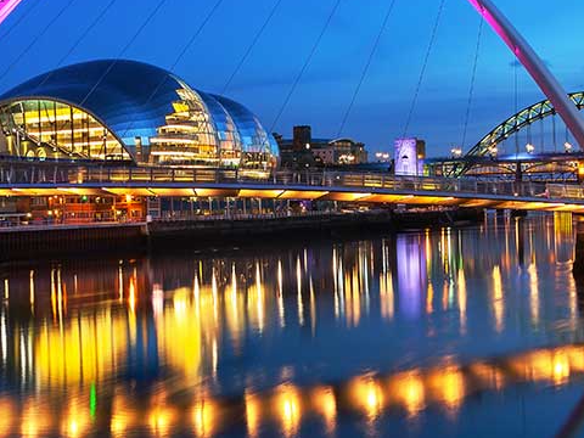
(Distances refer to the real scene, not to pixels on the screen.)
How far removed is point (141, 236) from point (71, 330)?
42.9 meters

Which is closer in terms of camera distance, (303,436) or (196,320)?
(303,436)

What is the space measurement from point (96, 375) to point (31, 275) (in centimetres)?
3146

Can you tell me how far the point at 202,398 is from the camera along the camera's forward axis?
2122 cm

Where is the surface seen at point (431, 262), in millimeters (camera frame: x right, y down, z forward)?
(7992, 2486, 60951)

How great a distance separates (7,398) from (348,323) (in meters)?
13.6

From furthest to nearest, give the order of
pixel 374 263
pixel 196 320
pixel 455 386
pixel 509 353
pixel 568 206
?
pixel 374 263 → pixel 568 206 → pixel 196 320 → pixel 509 353 → pixel 455 386

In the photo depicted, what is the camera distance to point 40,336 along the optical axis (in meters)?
31.0

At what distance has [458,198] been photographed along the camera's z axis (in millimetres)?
40163

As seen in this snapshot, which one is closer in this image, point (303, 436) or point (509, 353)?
point (303, 436)

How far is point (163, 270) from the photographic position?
57499 millimetres

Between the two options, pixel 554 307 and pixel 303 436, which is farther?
pixel 554 307

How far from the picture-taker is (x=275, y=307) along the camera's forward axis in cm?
3803

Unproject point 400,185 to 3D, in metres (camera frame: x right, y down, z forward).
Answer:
(3.98, -1.21, 38.87)

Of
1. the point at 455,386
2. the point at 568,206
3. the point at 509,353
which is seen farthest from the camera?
the point at 568,206

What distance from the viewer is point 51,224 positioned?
231 feet

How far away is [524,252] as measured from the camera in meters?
67.0

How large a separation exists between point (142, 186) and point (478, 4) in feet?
58.7

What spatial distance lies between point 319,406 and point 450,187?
67.9 ft

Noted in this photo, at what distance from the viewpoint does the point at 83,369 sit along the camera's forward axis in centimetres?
2520

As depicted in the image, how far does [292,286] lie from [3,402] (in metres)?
25.6

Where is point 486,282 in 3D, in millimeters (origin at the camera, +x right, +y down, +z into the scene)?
(8482, 2798, 46399)

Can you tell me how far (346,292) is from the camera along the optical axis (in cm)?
4323
